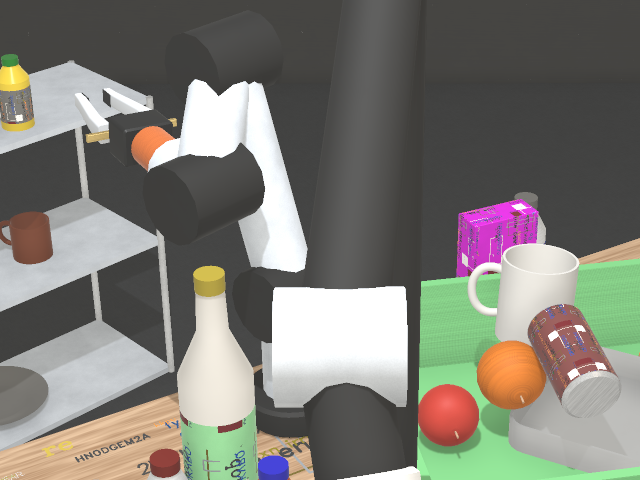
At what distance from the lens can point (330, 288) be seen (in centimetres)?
74.0

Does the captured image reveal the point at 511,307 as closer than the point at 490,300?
Yes

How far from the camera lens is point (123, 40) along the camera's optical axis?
4317 millimetres

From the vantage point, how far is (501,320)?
157.6cm

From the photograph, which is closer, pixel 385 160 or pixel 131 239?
pixel 385 160

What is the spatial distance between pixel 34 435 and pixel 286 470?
4.994 ft

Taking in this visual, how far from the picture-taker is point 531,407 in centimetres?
160.5

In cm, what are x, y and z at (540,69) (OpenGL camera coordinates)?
(69.5, 53.8, -431.4)

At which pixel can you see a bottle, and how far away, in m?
(216, 392), 1.324 m

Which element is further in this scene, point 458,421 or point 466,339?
point 466,339

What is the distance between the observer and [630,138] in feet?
12.976

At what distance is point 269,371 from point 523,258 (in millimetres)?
326

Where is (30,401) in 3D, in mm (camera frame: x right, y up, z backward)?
(-595, -332, -2812)

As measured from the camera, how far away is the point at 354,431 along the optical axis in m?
0.716

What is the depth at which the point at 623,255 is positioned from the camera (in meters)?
1.933

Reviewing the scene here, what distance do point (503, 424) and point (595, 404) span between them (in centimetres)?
16.3

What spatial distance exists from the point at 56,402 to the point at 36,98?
2.082 ft

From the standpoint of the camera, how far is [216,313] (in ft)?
4.291
